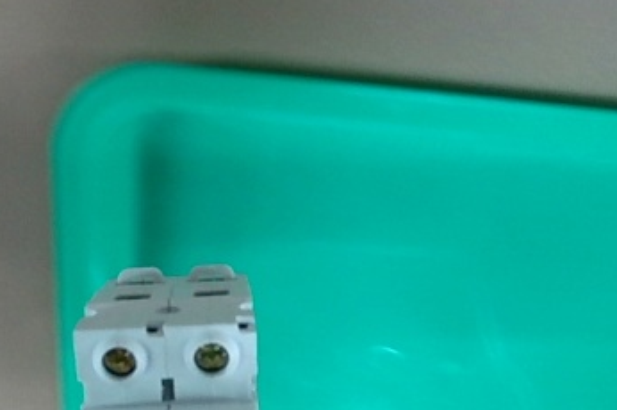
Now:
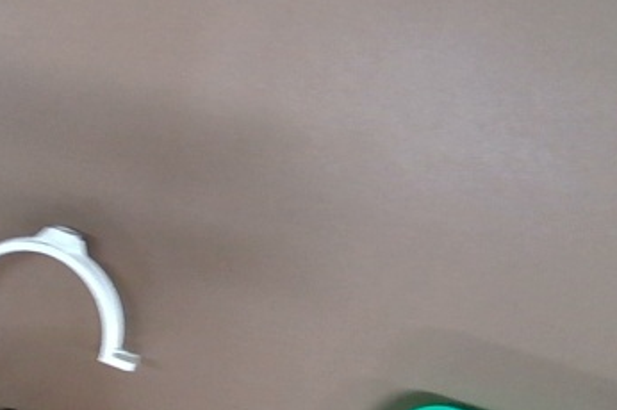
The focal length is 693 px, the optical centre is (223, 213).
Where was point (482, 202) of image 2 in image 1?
out of view
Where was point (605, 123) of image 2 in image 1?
out of view
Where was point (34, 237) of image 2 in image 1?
out of view
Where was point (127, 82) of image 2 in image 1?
out of view
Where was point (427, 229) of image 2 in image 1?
out of view
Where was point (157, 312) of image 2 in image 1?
out of view
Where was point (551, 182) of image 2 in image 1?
out of view
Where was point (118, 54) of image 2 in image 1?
out of view
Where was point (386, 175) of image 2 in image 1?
out of view
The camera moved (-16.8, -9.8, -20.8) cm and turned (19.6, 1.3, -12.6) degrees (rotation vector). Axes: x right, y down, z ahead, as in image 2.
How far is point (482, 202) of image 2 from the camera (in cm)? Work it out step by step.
Same point in image 1: out of view, so can't triangulate
Depth ≈ 44.1 cm
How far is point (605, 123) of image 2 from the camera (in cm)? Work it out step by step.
Same point in image 1: out of view, so can't triangulate
Depth ≈ 42.6 cm
